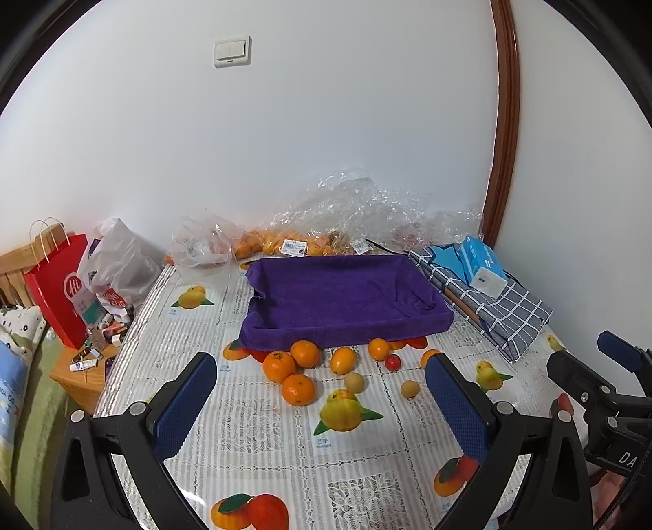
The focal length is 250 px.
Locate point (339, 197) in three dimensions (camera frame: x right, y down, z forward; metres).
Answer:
(0.045, -0.220, 0.616)

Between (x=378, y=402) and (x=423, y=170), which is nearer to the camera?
(x=378, y=402)

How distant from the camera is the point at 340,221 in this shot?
61.9cm

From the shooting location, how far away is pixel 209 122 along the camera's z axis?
0.478m

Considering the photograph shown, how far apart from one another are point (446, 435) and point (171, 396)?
314 millimetres

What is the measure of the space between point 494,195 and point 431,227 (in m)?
0.278

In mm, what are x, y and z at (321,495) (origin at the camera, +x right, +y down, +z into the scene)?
(0, 221, 192)

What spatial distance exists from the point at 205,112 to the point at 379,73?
17.54 inches

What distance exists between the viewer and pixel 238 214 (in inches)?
24.45

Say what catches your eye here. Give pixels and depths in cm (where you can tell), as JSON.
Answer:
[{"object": "small red fruit", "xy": [393, 362], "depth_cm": 33.3}, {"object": "purple cloth-lined tray", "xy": [342, 298], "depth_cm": 46.6}, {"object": "red paper bag", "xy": [56, 285]}]

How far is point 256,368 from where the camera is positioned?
0.330 metres

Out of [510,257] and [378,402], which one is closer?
[378,402]

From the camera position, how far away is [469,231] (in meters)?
0.698

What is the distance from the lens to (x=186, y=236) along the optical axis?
1.494 ft

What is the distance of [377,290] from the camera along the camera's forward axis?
0.492m

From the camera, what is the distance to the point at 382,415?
0.276 meters

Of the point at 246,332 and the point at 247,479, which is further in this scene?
the point at 246,332

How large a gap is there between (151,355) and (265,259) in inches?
11.40
